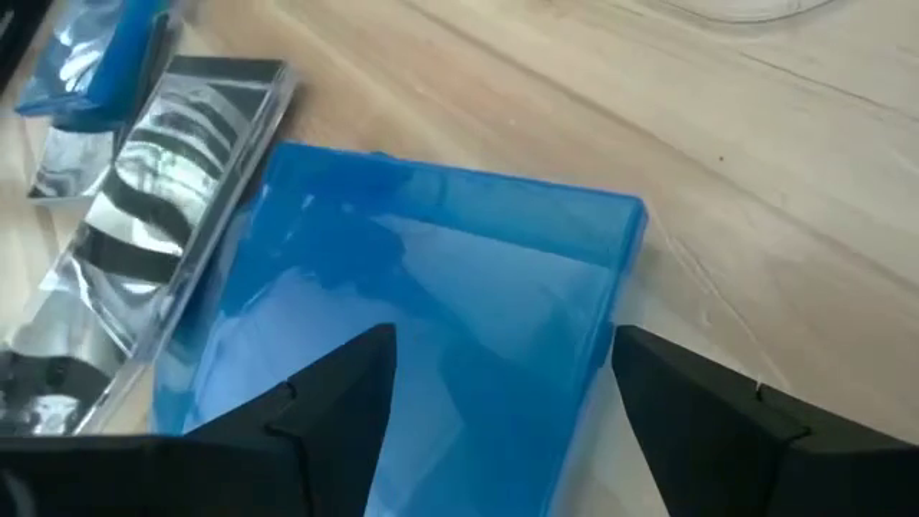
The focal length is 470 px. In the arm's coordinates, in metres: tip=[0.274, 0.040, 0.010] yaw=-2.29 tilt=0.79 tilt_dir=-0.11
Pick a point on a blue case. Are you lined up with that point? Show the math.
Blue case: at (480, 257)
Going straight down, the gripper lands at: (536, 346)
Gap right in the image ≈ -0.016 m
Gap up in the image ≈ 0.026 m
Image right, in the arm's axes = (cos(yaw), sin(yaw)) = (cos(-2.29), sin(-2.29)) = (-0.659, -0.752)
Image up, in the arm's axes = (-sin(yaw), cos(yaw)) = (0.752, -0.659)
Move = gap right × image right + gap up × image up = -0.016 × (-0.659, -0.752) + 0.026 × (0.752, -0.659) = (0.030, -0.005) m
Goal = tip + move = (0.274, 0.040) + (0.030, -0.005) = (0.304, 0.035) m
Distance to move = √(0.030² + (-0.005)²) = 0.030 m
Lined up (within 0.02 m)? 0.030 ≥ 0.02, so no
